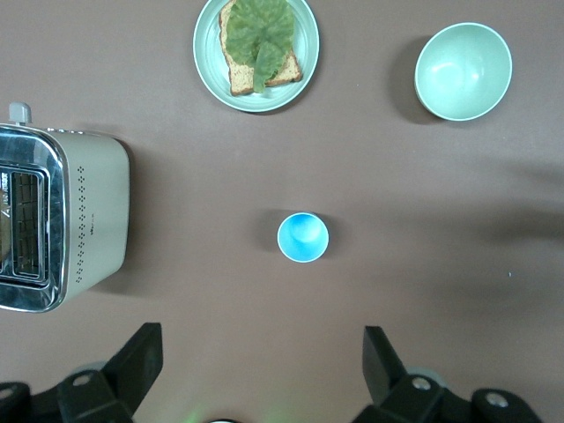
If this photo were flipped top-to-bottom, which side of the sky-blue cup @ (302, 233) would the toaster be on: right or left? Left
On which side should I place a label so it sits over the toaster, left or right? Left
